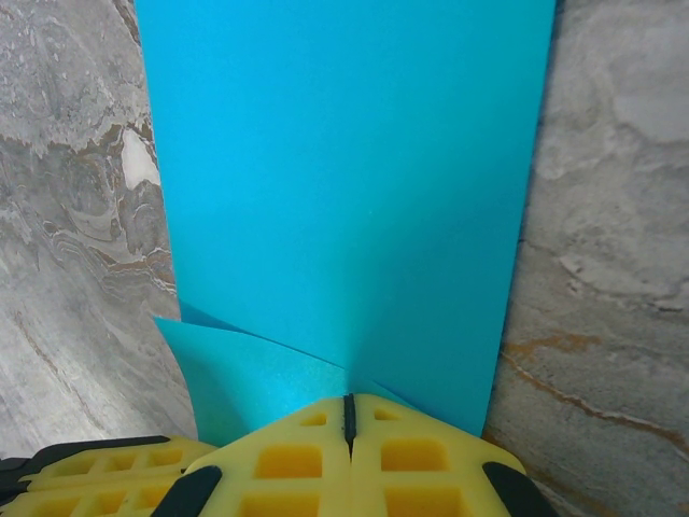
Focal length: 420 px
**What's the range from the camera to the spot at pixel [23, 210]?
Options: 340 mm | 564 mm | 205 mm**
205 mm

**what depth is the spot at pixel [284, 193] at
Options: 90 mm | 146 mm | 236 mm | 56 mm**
90 mm

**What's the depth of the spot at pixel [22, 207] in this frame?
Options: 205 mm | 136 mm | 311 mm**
205 mm

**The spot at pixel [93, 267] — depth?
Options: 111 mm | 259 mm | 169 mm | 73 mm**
169 mm

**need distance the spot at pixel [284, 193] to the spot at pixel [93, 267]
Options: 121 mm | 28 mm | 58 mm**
121 mm

